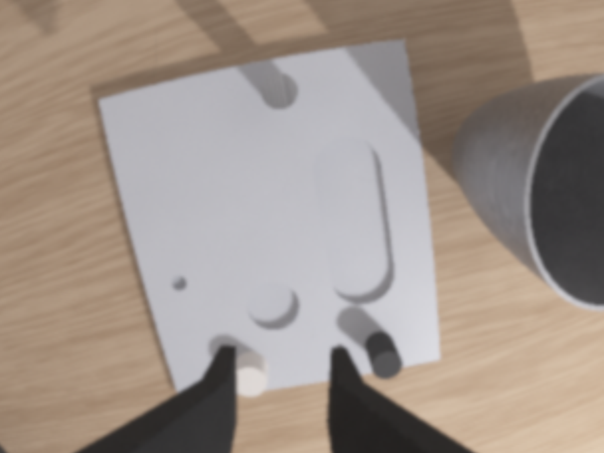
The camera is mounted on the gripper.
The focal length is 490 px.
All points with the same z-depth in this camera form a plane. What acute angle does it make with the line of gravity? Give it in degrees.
76°
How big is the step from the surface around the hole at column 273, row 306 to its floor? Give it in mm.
5 millimetres
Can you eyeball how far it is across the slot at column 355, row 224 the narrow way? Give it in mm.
34 millimetres
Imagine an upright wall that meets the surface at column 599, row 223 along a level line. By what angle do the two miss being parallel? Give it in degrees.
6°
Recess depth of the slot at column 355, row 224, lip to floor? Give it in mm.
5 millimetres
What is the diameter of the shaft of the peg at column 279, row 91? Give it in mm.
15 millimetres
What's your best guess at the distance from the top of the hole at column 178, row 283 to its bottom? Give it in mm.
4 millimetres
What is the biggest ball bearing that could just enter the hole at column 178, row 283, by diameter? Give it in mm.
9 millimetres
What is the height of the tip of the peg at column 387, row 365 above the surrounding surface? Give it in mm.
24 millimetres
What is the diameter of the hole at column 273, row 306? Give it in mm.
28 millimetres
